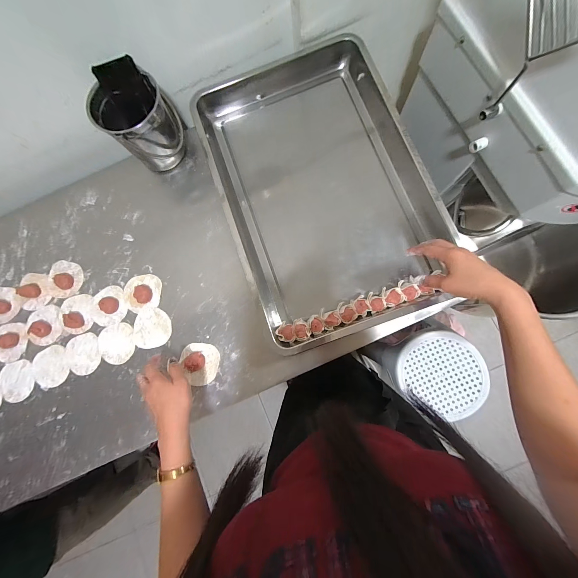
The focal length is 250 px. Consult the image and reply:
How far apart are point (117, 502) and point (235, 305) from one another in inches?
40.34

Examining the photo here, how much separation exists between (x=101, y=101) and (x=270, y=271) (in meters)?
0.453

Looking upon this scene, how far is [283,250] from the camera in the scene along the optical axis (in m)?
0.528

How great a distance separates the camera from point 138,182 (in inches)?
22.86

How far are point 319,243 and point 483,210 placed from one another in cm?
86.9

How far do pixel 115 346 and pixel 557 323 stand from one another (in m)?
1.729

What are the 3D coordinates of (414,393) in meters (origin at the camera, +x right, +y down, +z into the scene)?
(0.388, 0.323, 0.778)

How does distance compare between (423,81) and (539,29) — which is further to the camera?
(423,81)

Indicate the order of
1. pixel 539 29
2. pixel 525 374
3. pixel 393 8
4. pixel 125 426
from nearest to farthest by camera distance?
pixel 525 374
pixel 539 29
pixel 125 426
pixel 393 8

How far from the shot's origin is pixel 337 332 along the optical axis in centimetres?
46.5

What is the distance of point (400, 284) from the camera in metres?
0.477

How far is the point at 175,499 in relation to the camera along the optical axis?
0.333 metres

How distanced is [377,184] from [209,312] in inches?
17.59

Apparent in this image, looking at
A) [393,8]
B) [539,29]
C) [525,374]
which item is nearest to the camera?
[525,374]

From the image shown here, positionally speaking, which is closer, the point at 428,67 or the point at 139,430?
the point at 139,430

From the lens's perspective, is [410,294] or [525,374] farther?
[410,294]

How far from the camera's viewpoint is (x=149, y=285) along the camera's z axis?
53.4 cm

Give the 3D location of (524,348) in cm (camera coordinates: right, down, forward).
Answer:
(27.8, 7.0, 29.7)

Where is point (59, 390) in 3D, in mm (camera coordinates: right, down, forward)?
(-474, 209, 520)

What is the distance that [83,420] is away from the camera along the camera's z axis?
51.2 cm

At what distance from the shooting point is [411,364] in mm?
793

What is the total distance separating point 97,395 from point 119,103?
58.5cm

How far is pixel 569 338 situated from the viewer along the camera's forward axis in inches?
45.98
